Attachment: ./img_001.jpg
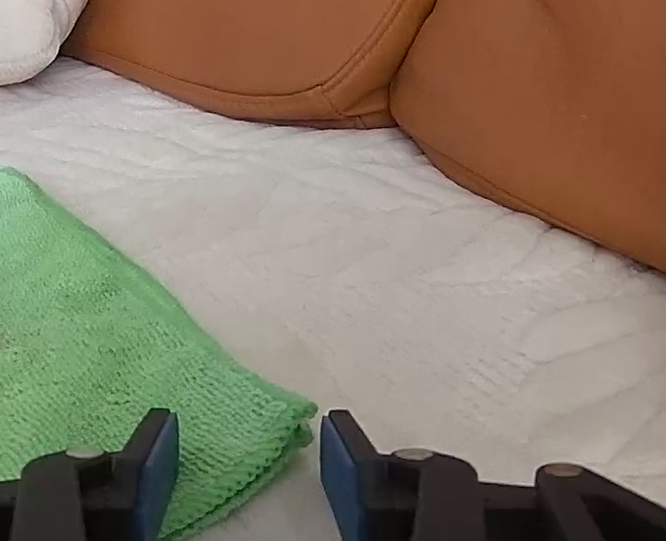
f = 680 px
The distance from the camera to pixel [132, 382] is 19.1 cm.
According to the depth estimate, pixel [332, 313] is 24.0 cm from the camera.
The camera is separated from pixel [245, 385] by 18.5 cm.
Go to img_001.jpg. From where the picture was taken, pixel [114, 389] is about 18.7 cm away.
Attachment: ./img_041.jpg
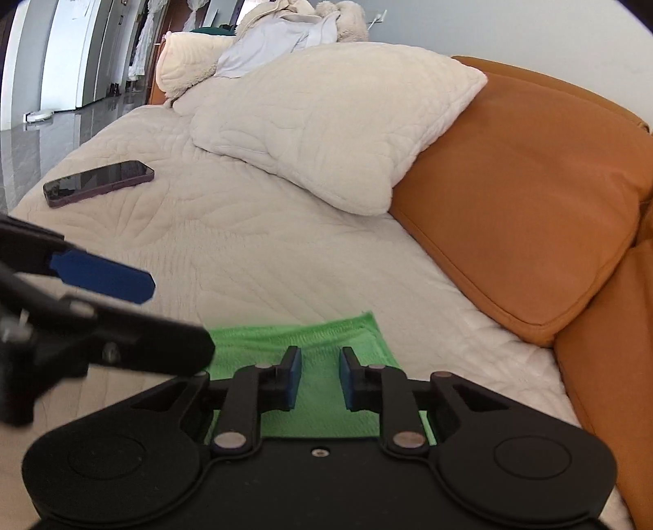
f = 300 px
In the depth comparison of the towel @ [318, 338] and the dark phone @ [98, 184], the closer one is the towel.
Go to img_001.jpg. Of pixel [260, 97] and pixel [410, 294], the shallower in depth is pixel [410, 294].
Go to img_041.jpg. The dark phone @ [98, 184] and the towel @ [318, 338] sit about 31.3 cm from each other.
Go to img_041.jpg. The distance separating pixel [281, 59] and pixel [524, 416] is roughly 52.5 cm.
